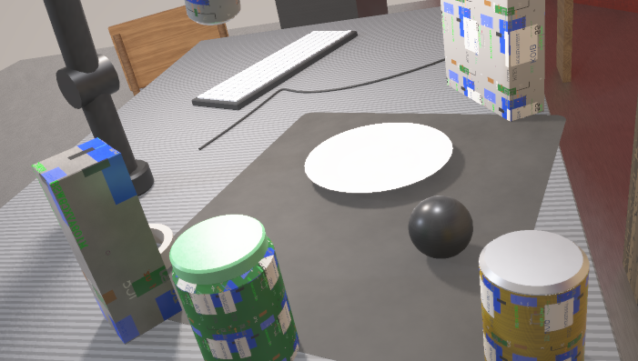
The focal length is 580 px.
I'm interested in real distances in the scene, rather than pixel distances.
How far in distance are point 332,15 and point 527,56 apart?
1.213 meters

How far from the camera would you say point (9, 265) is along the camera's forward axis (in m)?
0.768

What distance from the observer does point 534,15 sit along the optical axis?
0.803m

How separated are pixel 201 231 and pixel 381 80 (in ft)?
2.272

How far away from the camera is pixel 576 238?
608mm

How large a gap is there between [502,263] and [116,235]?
0.347 metres

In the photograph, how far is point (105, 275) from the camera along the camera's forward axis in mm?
552

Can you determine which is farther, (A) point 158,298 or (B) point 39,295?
(B) point 39,295

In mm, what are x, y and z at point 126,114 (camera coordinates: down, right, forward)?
(-141, -408, 1231)

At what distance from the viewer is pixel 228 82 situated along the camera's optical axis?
4.041ft

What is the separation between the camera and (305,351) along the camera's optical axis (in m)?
0.535

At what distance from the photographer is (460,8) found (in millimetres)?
910

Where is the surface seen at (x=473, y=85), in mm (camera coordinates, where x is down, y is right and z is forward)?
(-150, 245, 940)

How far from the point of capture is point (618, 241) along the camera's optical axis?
187.4 centimetres

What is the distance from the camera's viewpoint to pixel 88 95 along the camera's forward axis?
0.796 metres

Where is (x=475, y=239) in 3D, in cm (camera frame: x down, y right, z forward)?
(6.4, 16.9, 63.6)

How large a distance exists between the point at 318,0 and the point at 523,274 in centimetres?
166.9

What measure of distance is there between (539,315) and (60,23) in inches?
26.22

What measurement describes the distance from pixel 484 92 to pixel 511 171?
0.209 meters
